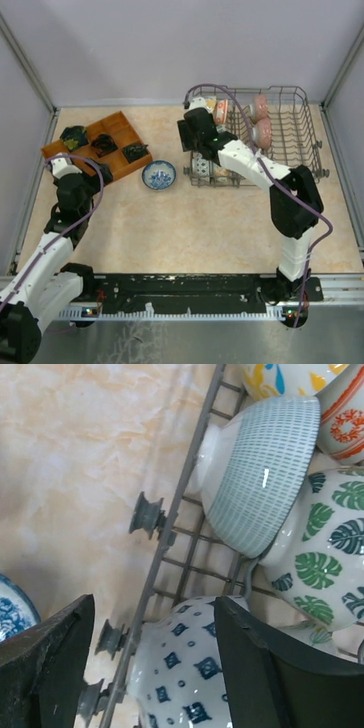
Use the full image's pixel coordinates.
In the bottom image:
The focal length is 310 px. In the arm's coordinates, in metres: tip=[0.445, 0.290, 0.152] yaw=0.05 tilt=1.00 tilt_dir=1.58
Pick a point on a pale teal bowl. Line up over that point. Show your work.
Pale teal bowl: pixel (258, 467)
Where the gripper would land: (150, 599)
Gap right in the picture ≈ 0.059 m
Gap up in the picture ≈ 0.074 m
Picture right, in the arm's axes = (cos(yaw), sin(yaw)) = (cos(0.05), sin(0.05)) = (0.999, 0.050)
Picture up, in the arm's axes = (-sin(yaw), cos(yaw)) = (-0.050, 0.999)
Move = gap right × picture right + gap up × picture up = 0.059 × (0.999, 0.050) + 0.074 × (-0.050, 0.999) = (0.055, 0.077) m
New position = tip + move = (0.445, 0.290) + (0.055, 0.077) = (0.500, 0.367) m
Length of the move = √(0.055² + 0.077²) = 0.095 m
Lined up before the move (within 0.02 m)? 0.095 ≥ 0.02, so no
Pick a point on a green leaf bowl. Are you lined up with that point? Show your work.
Green leaf bowl: pixel (343, 547)
Where the gripper would land: (150, 599)
Gap right in the picture ≈ 0.107 m
Gap up in the picture ≈ 0.029 m
Picture right, in the arm's axes = (cos(yaw), sin(yaw)) = (cos(0.05), sin(0.05)) = (0.999, 0.050)
Picture up, in the arm's axes = (-sin(yaw), cos(yaw)) = (-0.050, 0.999)
Move = gap right × picture right + gap up × picture up = 0.107 × (0.999, 0.050) + 0.029 × (-0.050, 0.999) = (0.105, 0.034) m
New position = tip + move = (0.445, 0.290) + (0.105, 0.034) = (0.550, 0.324) m
Length of the move = √(0.105² + 0.034²) = 0.110 m
Lined up (within 0.02 m)? 0.110 ≥ 0.02, so no
